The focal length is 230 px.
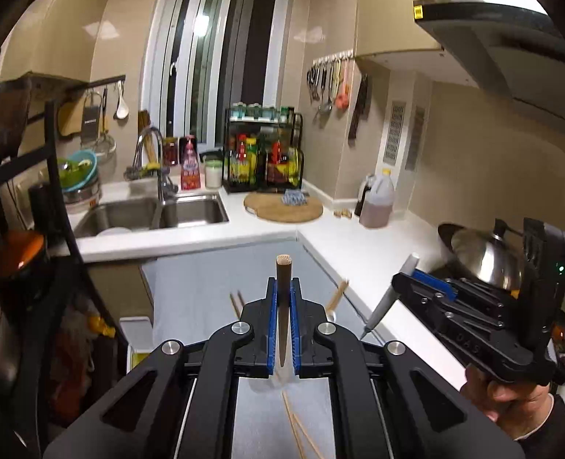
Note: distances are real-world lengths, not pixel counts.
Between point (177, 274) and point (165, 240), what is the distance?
13.7cm

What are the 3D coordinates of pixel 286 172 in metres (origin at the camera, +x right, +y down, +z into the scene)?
(0.020, -0.300, 1.148)

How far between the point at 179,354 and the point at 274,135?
3.921 ft

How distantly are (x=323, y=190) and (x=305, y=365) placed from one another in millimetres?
1018

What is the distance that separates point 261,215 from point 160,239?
0.39 m

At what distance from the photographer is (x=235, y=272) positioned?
648 millimetres

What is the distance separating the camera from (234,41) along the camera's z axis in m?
0.91

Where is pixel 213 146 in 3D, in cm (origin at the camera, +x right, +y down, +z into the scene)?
(-39.7, -47.6, 118.2)

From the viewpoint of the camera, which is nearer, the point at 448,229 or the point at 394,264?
the point at 448,229

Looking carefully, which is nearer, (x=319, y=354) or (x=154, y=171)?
(x=319, y=354)

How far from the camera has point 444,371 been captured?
313 millimetres

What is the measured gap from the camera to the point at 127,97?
77.9cm

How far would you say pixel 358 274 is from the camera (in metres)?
0.61

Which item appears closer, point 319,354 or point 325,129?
point 319,354

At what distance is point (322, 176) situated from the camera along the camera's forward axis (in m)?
1.03

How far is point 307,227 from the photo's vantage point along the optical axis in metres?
0.84

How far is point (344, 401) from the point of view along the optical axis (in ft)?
0.15
